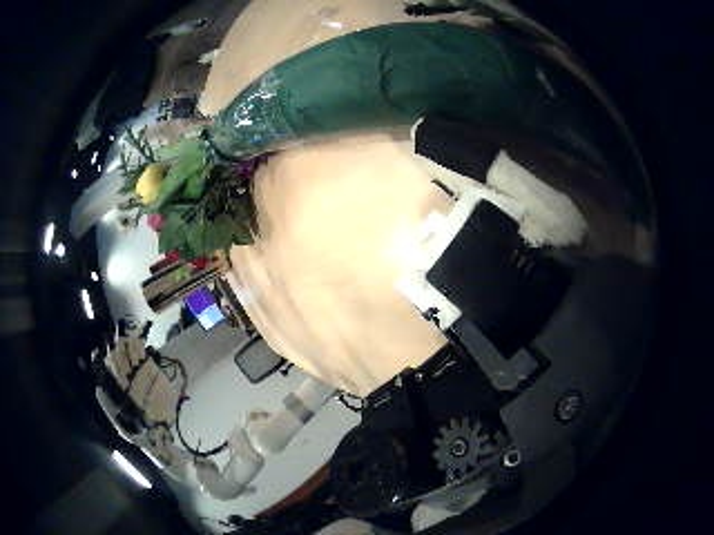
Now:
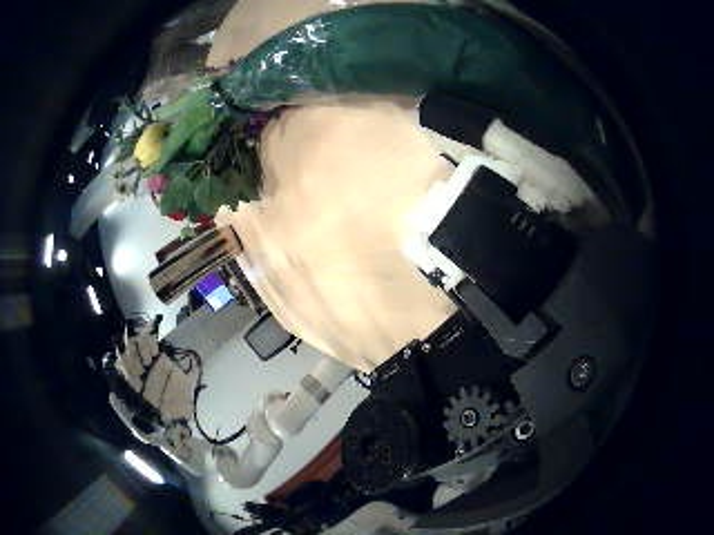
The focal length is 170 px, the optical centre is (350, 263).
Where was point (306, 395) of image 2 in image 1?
[289, 414]
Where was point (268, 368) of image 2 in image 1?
[257, 391]
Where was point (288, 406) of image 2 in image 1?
[271, 425]
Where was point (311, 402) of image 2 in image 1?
[293, 421]
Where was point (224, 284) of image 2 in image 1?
[215, 303]
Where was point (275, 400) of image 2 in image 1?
[257, 418]
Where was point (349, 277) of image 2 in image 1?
[315, 291]
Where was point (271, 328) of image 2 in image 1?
[260, 351]
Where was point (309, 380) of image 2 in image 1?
[291, 398]
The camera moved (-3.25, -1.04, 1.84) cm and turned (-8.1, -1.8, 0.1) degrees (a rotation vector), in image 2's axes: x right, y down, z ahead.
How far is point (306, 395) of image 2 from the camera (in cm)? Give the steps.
In image 1: (289, 414)
Lens distortion: too large to triangulate
Depth ≈ 37.2 cm
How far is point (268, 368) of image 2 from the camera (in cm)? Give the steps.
In image 1: (257, 391)
Lens distortion: too large to triangulate
Depth ≈ 174.1 cm
